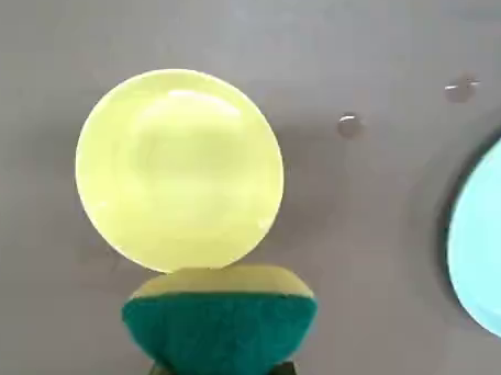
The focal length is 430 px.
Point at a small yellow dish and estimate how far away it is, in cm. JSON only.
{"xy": [179, 168], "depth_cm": 28.0}
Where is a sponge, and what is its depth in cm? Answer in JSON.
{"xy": [216, 345], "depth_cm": 12.6}
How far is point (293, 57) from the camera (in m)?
0.266
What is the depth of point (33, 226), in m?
0.302
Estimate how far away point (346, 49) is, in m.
0.265
